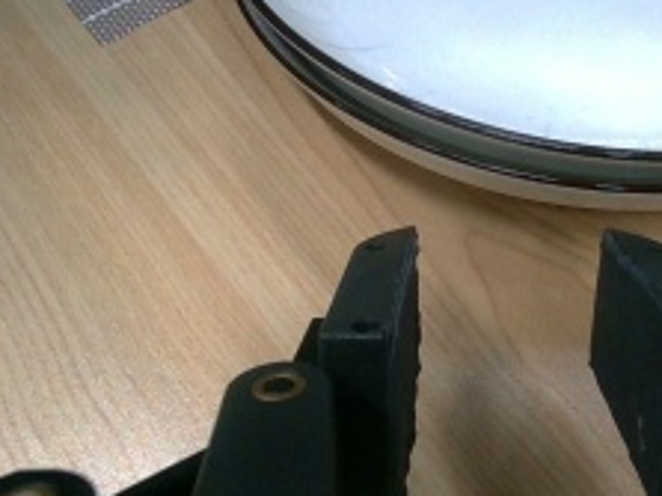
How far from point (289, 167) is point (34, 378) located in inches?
2.71

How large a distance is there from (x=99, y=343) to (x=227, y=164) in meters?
0.049

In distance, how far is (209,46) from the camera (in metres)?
0.185

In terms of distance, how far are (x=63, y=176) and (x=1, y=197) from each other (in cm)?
1.5

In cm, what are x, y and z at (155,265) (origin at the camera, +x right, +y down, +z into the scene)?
(-3.7, 0.4, 14.9)

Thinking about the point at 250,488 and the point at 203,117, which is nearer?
the point at 250,488

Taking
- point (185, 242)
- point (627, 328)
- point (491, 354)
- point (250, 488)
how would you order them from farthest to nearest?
point (185, 242) → point (491, 354) → point (627, 328) → point (250, 488)

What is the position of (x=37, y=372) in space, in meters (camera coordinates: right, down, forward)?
(-0.058, 0.025, 0.141)

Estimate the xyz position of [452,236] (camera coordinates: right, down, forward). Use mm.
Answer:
(27, -3, 140)

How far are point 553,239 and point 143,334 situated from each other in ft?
0.290

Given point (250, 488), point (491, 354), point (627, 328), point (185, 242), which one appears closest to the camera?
point (250, 488)

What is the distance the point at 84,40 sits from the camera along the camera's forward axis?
19.3 cm

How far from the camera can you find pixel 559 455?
0.112m

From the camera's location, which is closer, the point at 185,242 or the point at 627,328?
the point at 627,328

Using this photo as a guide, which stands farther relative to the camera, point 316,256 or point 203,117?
point 203,117

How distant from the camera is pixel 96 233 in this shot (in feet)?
0.515

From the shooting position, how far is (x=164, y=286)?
146 millimetres

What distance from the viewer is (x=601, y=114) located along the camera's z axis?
0.141 metres

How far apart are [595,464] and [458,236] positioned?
5.5 cm

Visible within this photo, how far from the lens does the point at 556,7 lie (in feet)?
0.526

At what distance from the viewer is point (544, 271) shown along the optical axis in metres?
0.132

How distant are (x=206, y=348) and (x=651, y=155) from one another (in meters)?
0.093

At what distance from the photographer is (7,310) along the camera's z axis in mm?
150
